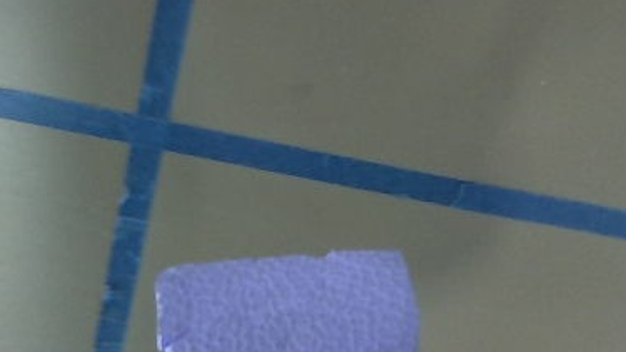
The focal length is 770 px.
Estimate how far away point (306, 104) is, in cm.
23.2
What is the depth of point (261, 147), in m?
0.24
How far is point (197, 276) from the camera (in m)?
0.18
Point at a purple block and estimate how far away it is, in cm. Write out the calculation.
Location: (297, 336)
Endpoints: (161, 350), (417, 327)
Apparent size = sqrt((417 - 161)^2 + (350 - 327)^2) = 257 px
Actual size: about 5.5 cm
Distance from the camera = focal length * actual size / apparent size = 770 * 5.5 / 257 = 16.5 cm
